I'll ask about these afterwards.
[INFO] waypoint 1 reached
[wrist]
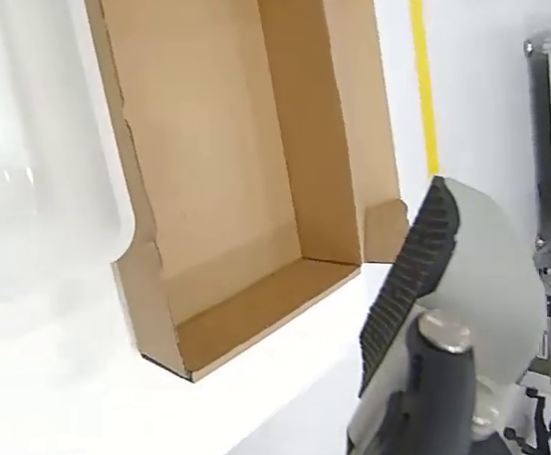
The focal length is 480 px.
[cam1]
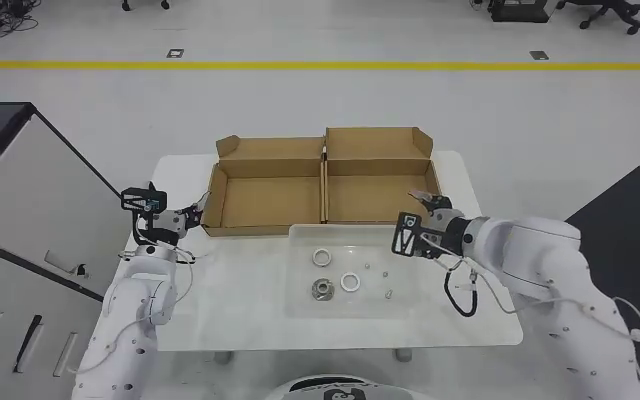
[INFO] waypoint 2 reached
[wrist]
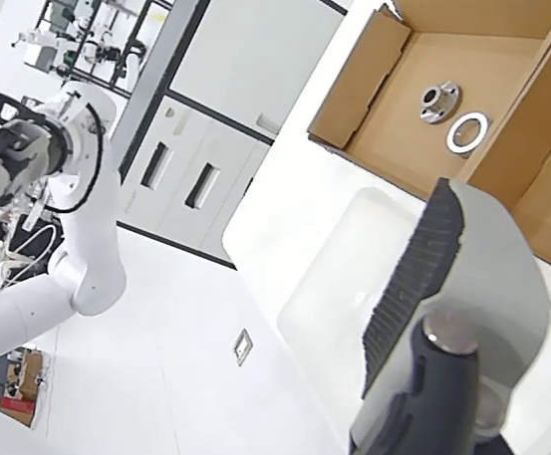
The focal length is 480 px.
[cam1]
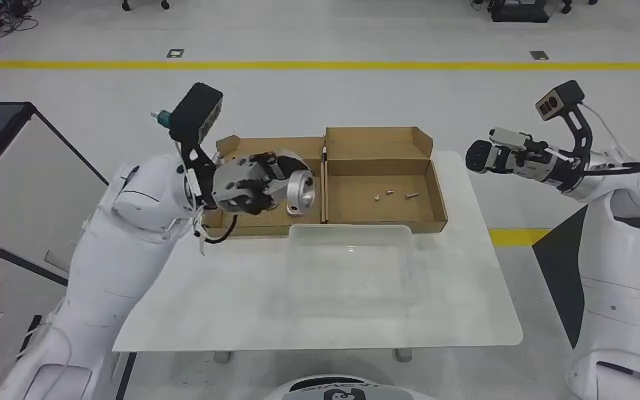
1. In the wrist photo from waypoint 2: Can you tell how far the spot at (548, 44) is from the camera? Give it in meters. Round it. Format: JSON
{"answer_m": 0.45}
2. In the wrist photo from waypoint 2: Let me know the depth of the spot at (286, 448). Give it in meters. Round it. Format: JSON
{"answer_m": 2.01}
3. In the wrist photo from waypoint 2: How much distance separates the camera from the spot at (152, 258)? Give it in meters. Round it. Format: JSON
{"answer_m": 4.17}
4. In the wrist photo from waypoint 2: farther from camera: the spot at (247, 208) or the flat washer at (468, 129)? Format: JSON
{"answer": "spot at (247, 208)"}
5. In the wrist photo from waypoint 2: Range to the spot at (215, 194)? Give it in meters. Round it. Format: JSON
{"answer_m": 1.22}
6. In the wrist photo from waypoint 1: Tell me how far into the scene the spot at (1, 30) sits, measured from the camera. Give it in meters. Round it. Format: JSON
{"answer_m": 0.27}
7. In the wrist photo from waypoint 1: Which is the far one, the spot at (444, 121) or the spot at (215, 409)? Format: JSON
{"answer": "spot at (444, 121)"}
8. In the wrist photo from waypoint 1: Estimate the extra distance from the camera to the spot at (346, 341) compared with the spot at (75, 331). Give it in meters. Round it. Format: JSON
{"answer_m": 0.25}
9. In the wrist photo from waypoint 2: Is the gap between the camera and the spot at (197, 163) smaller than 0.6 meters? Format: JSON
{"answer": false}
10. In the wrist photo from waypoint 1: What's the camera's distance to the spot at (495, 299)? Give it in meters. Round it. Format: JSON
{"answer_m": 0.09}
